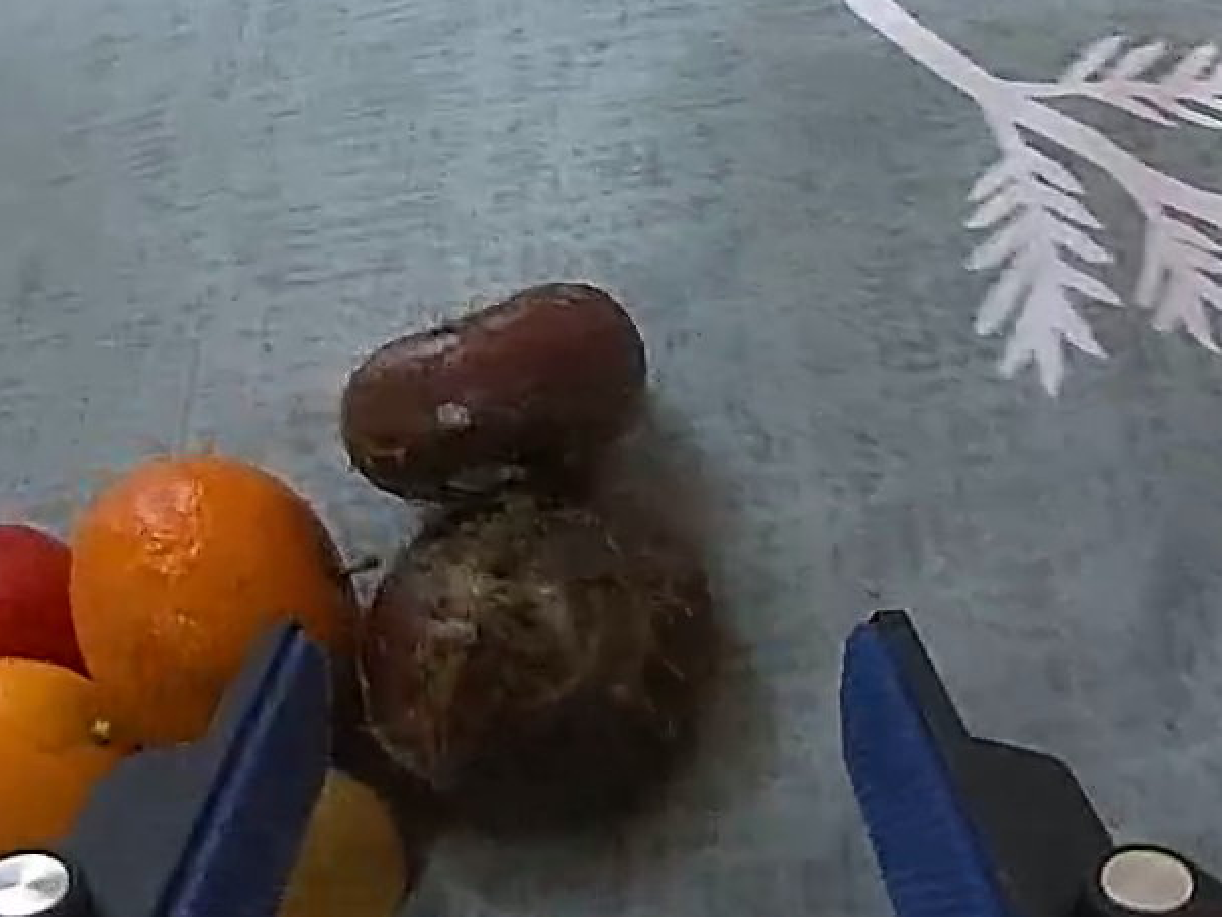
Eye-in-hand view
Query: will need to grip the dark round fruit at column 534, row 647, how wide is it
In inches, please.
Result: Around 1.5 in
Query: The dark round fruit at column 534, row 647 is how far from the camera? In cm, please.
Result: Around 13.2 cm
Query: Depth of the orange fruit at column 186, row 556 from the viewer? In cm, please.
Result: Around 13.9 cm
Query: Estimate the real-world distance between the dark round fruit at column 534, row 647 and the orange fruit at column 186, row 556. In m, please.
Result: Around 0.042 m
